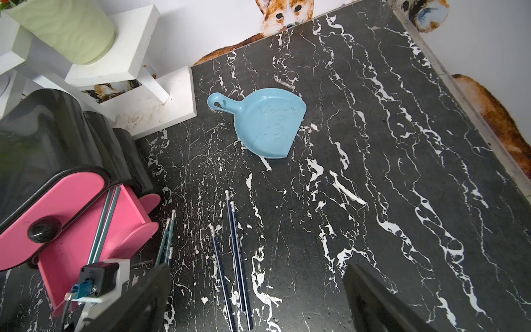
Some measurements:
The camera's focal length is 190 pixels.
Q1. Does reaching the round black knob @ <45, 230> mean moving the hand left or right?
A1. left

Q2. Determine if the end effector, advanced 0.052 m along its pointing direction, would still be short of the round black knob @ <45, 230>. Return a boolean.
A2. True

